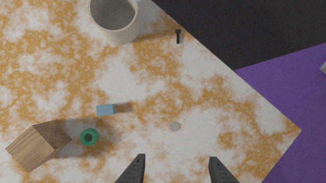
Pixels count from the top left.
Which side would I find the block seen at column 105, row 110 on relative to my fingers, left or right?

Left.

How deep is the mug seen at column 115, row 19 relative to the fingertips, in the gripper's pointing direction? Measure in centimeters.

31.5 centimeters.

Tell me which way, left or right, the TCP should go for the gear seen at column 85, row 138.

Left.

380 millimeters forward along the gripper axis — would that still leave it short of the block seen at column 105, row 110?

No.

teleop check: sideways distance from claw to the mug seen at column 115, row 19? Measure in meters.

0.106 meters left.

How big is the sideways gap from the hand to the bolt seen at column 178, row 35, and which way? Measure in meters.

0.011 meters right.

